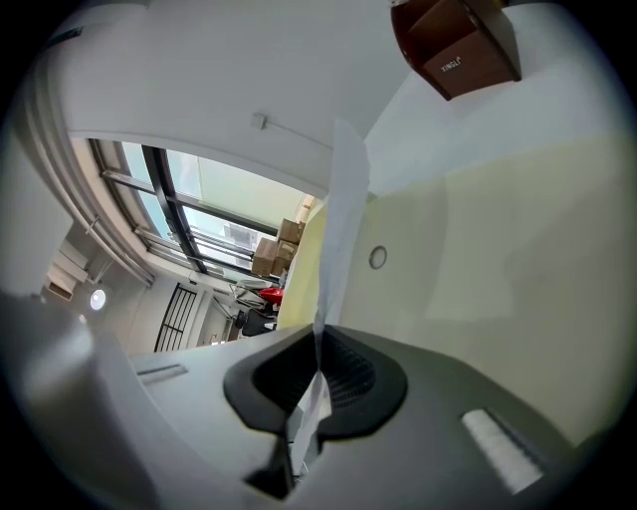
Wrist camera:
In this picture, how far from the camera is point (246, 194)?
A: 0.78 metres
B: 1.52 metres
C: 0.40 metres
D: 0.20 metres
B: 1.52 metres
Is point (190, 250) farther from the camera than point (303, 229), or is it the other way around?
A: point (303, 229)
B: point (190, 250)
B: point (190, 250)
From point (246, 194), how far is point (281, 199)?
A: 0.41 metres
B: 0.61 metres
A: 0.41 metres
In this picture, how far from the camera is point (210, 158)?
A: 0.87 metres
B: 1.41 metres
A: 0.87 metres
